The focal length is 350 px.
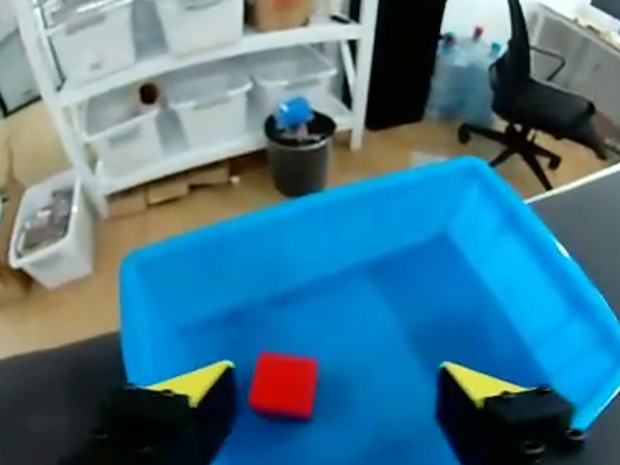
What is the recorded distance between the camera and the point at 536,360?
0.605ft

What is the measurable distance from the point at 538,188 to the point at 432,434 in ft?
5.409

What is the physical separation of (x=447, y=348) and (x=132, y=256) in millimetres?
191

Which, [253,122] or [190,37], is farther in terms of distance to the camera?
[253,122]

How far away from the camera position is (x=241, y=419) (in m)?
0.173

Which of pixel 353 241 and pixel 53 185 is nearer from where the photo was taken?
pixel 353 241

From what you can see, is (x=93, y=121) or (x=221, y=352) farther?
(x=93, y=121)

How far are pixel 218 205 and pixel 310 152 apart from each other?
0.424 metres

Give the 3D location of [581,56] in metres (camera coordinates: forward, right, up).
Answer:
(1.863, 2.109, 1.421)

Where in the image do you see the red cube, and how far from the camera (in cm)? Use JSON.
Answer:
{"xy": [284, 386], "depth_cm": 15.7}

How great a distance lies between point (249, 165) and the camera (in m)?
1.454

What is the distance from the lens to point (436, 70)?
145.7 centimetres

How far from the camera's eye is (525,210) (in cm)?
18.1

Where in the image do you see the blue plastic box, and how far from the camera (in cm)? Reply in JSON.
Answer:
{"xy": [520, 263], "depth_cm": 18.9}

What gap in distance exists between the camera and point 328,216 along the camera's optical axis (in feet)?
0.625

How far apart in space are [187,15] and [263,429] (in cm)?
102.6

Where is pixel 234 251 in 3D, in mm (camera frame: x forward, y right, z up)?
(181, -40, -10)

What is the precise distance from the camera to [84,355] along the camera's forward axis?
0.194m

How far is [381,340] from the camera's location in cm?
20.4
